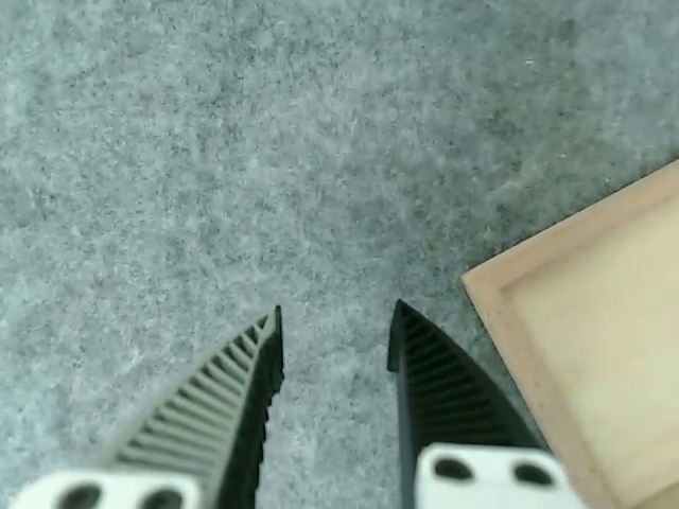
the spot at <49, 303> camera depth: 18.6 cm
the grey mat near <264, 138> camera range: 18.1 cm
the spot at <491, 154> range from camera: 18.0 cm
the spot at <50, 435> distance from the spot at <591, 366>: 20.9 cm
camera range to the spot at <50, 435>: 18.8 cm
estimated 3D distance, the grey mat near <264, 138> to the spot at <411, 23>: 6.9 cm
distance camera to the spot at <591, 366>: 18.0 cm
